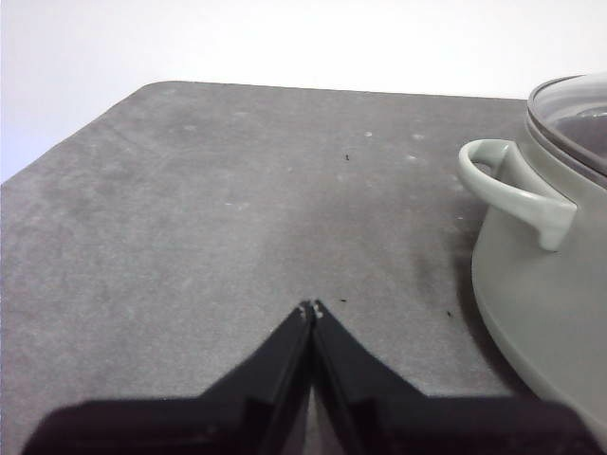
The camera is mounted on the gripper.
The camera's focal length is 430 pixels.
Q: Camera-to-point at <368, 149> range (mm)?
A: 529 millimetres.
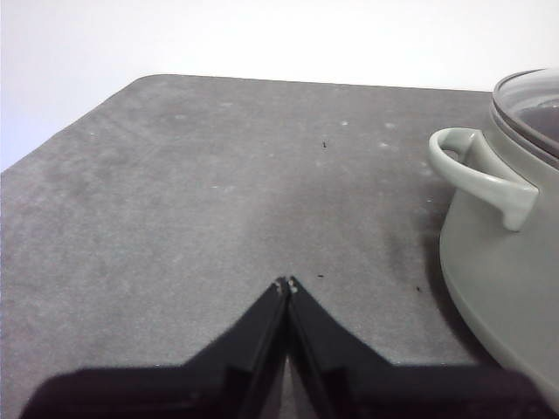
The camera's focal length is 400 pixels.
Q: Camera-to-point at <527, 270> range (mm)?
A: 196 millimetres.
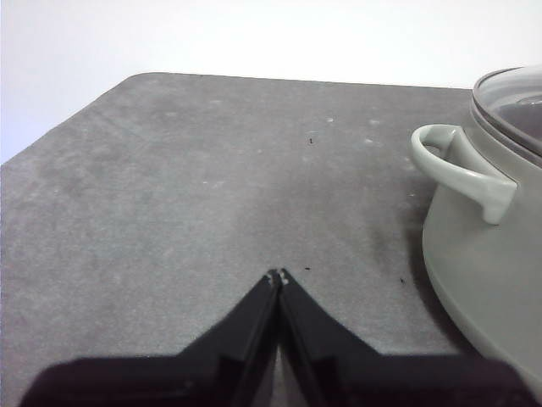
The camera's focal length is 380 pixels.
Q: Camera-to-point at <279, 64> range (mm)?
A: 730 millimetres.
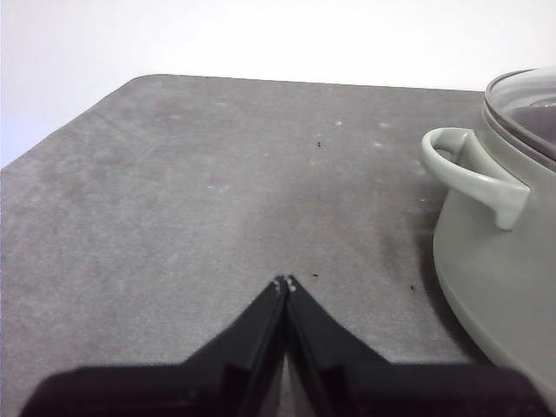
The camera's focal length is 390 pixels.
Q: Camera-to-point at <389, 214> range (mm)?
A: 376 millimetres.
